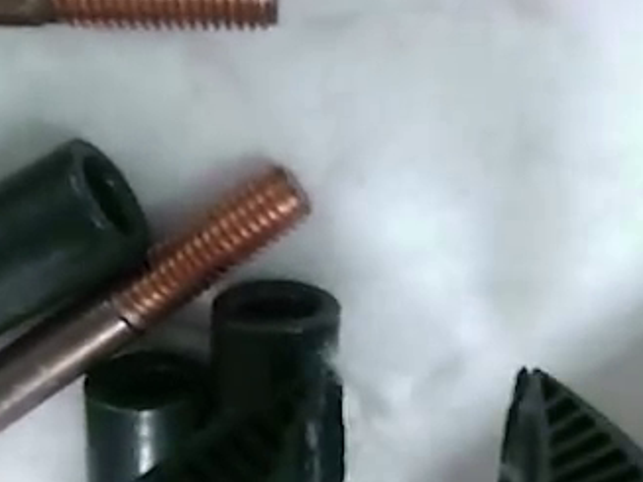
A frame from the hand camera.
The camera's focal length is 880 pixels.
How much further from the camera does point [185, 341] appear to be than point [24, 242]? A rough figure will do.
2 cm.
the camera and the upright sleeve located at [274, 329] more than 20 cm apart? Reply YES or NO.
NO.
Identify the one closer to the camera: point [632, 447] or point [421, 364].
Point [632, 447].
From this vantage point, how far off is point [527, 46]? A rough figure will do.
12 cm.
